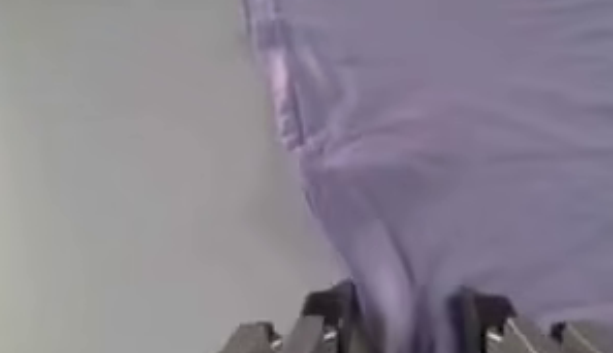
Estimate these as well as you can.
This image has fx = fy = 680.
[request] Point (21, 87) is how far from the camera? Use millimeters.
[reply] 363
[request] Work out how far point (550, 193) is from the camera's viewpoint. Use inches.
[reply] 11.6
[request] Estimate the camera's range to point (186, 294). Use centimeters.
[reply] 24.5
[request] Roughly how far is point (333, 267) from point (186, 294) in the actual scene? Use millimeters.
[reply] 54
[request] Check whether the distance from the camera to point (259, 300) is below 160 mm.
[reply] no
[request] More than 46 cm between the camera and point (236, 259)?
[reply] no
